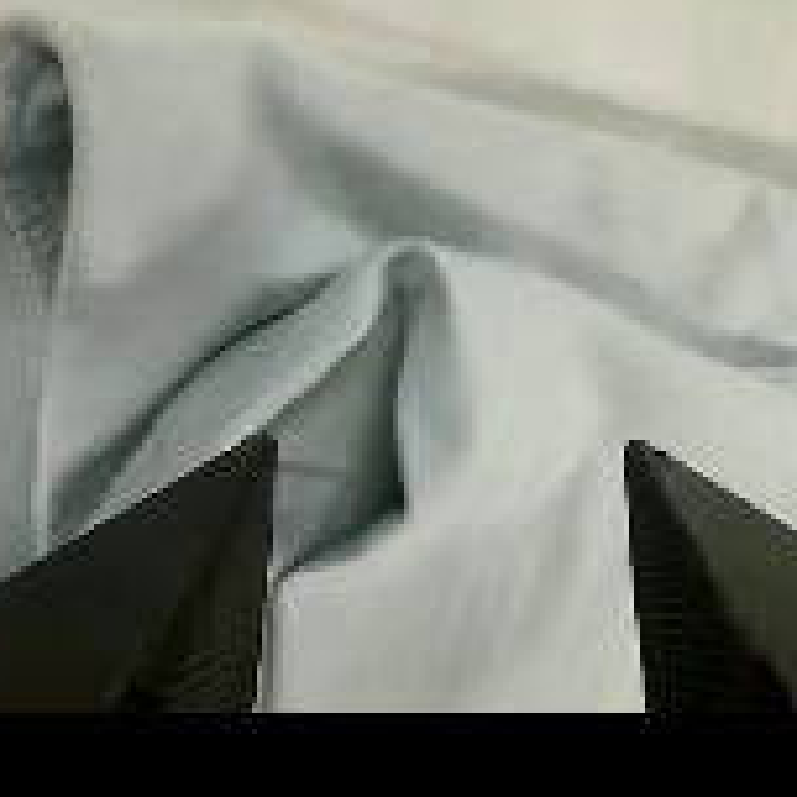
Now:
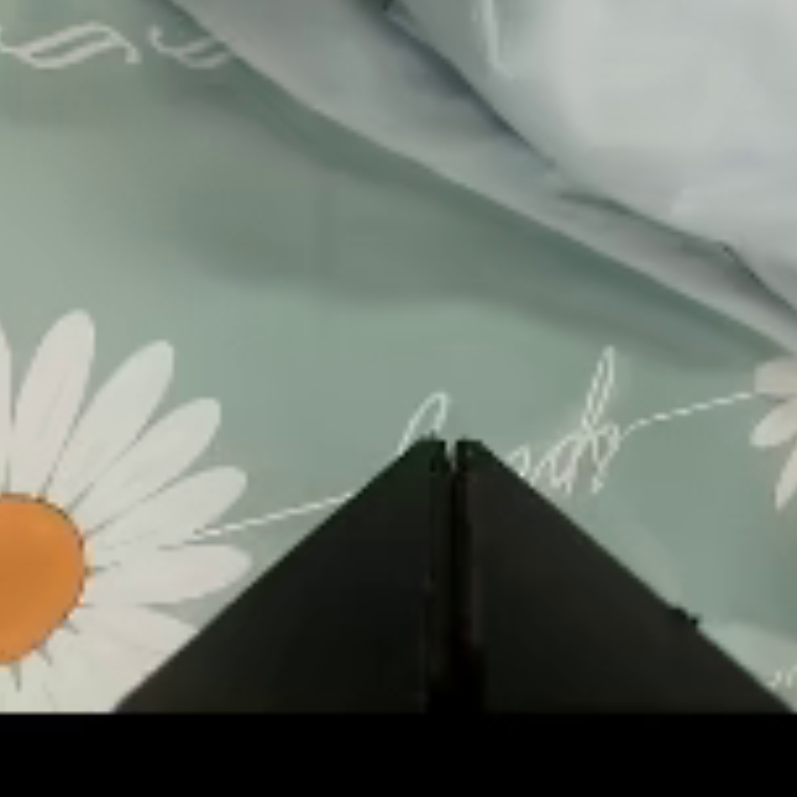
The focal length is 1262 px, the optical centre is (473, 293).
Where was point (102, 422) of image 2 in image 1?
out of view
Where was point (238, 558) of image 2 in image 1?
out of view
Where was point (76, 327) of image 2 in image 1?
out of view
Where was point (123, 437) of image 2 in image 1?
out of view
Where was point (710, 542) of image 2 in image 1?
out of view
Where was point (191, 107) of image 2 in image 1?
out of view
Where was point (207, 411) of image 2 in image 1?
out of view
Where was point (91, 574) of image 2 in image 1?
out of view
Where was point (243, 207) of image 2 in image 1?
out of view
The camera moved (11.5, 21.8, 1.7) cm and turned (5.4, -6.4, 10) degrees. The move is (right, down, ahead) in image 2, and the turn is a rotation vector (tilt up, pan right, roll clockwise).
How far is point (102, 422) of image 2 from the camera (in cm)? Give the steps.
Same point in image 1: out of view, so can't triangulate
Depth ≈ 27.5 cm
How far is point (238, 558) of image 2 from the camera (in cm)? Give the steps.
Same point in image 1: out of view, so can't triangulate
Depth ≈ 30.2 cm
